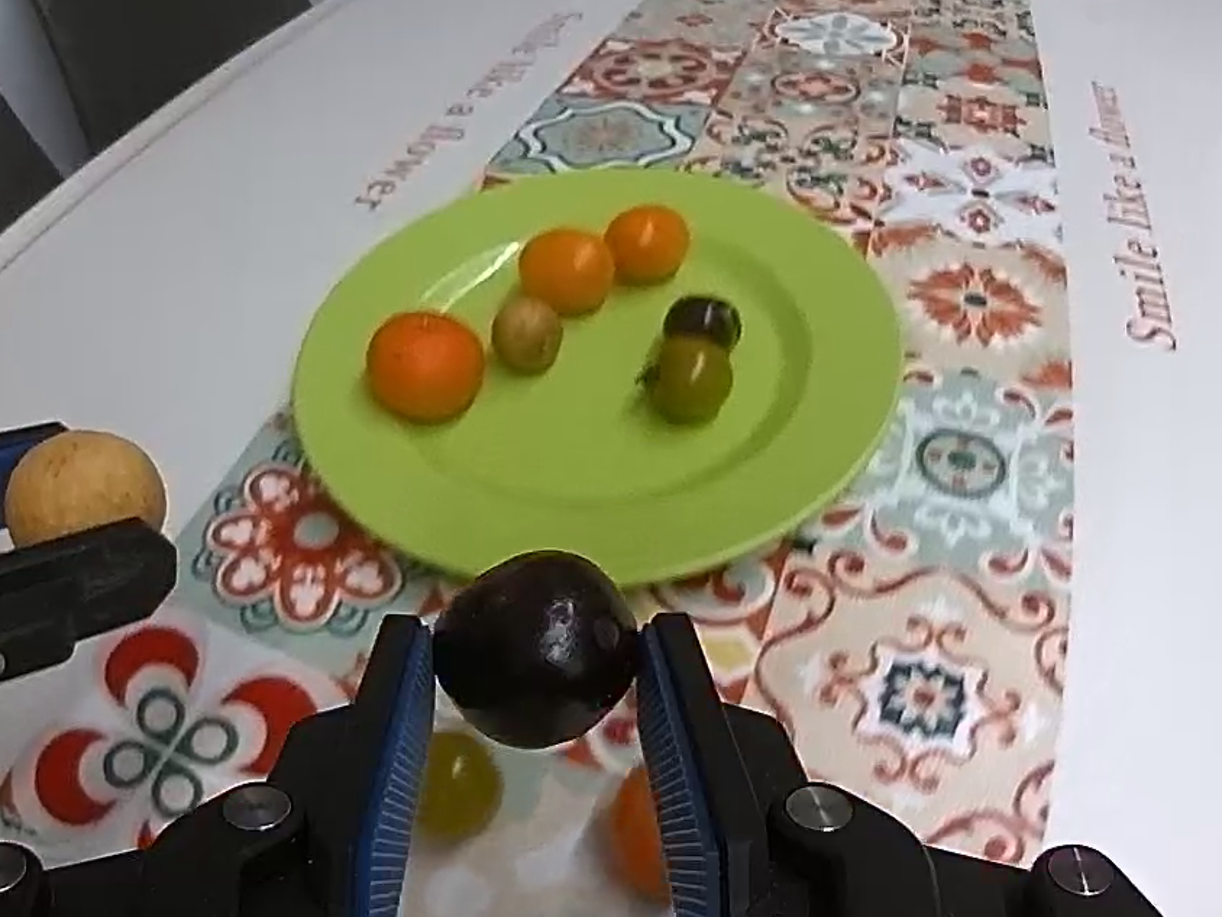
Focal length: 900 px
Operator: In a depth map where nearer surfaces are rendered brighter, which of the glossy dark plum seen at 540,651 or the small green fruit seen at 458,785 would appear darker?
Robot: the small green fruit
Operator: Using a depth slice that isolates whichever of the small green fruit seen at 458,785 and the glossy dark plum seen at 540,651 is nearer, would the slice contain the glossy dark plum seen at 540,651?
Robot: yes
